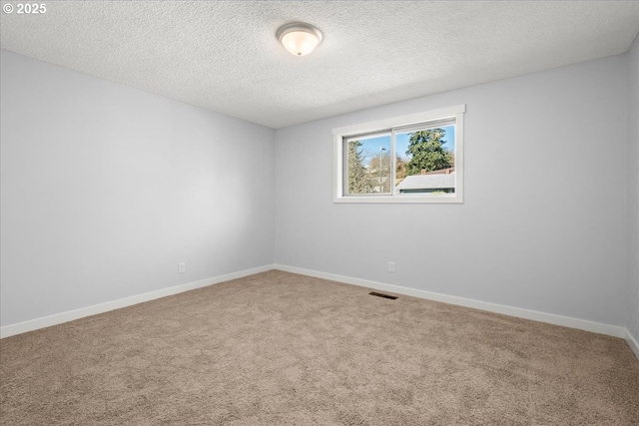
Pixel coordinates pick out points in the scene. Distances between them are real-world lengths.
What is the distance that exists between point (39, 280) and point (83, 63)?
2.10 meters

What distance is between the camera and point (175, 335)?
252 centimetres

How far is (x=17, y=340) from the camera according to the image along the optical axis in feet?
7.96

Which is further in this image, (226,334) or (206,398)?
(226,334)

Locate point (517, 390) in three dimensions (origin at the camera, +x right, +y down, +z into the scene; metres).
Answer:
(1.21, 1.08, 1.76)

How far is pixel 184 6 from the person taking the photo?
199cm

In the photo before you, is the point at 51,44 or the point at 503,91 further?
the point at 503,91

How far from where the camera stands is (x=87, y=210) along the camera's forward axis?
9.87ft

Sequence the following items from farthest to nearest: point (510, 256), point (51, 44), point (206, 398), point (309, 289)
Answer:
point (309, 289), point (510, 256), point (51, 44), point (206, 398)

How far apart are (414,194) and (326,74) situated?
1.85 m

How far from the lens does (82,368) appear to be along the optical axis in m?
1.99

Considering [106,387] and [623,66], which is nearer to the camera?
[106,387]

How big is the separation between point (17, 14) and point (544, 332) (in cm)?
490

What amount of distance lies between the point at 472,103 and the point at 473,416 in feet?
9.93

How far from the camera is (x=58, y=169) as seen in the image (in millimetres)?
2812

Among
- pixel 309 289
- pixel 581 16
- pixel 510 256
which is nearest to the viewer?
pixel 581 16

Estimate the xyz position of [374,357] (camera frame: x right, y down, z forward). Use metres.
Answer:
(0.41, 1.08, 2.15)

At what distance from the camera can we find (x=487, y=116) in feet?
10.4

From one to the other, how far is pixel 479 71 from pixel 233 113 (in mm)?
3260

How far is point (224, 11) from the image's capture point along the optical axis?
80.4 inches

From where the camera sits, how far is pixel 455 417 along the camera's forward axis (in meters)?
1.53

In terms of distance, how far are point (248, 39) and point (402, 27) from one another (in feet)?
4.06

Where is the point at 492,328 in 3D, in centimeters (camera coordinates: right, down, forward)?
(160, 107, 267)
